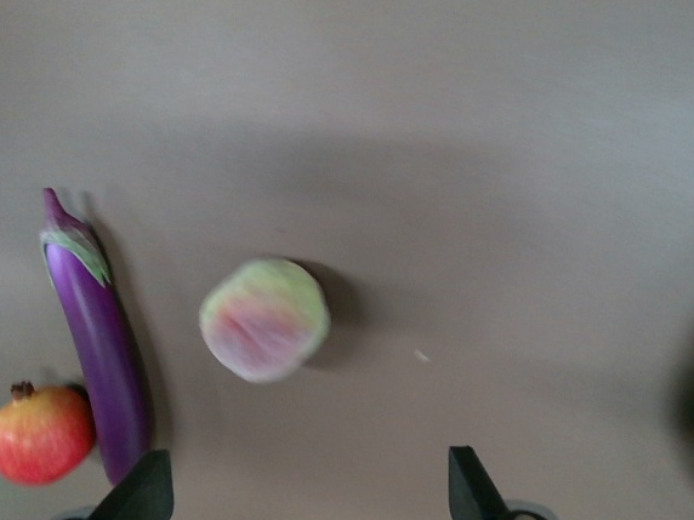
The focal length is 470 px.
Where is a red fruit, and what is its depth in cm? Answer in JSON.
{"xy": [40, 435], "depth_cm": 35.6}
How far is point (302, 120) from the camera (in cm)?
29.0
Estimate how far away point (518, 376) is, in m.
0.288
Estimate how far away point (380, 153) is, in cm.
28.1
